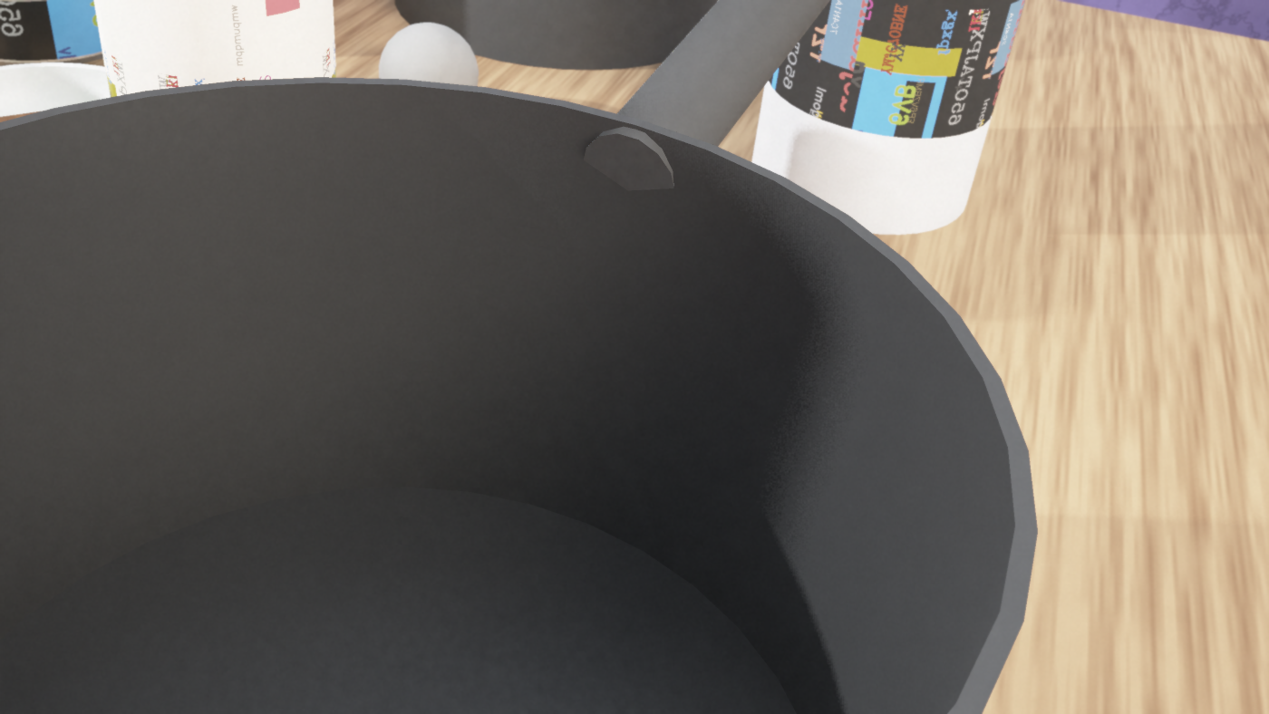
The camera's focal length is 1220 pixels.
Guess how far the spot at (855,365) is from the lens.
232 mm
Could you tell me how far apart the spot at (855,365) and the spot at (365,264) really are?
117 mm
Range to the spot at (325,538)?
302 mm
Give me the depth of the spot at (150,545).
295 mm
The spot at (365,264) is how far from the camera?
281 mm
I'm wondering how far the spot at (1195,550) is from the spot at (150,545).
274 mm
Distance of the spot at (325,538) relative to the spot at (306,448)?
23 mm
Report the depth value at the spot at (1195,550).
336 mm
